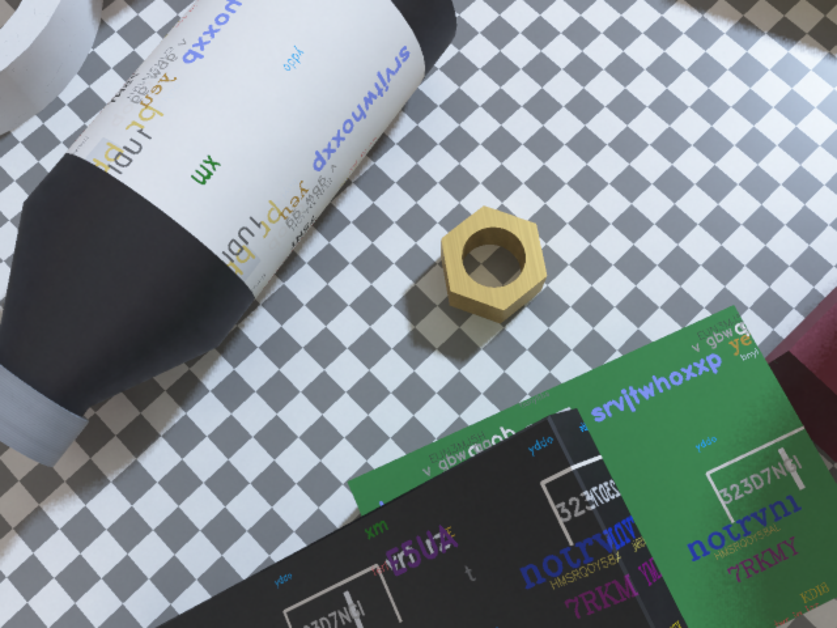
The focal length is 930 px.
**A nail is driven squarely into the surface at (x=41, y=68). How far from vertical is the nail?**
around 90 degrees

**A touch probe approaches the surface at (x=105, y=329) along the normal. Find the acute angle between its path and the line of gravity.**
around 44 degrees

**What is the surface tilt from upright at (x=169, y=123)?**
around 87 degrees

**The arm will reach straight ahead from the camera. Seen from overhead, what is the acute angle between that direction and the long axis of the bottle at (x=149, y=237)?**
around 37 degrees

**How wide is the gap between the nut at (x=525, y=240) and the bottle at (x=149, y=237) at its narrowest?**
around 29 mm

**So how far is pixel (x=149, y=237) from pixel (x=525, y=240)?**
around 97 mm

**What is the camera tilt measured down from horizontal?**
around 74 degrees

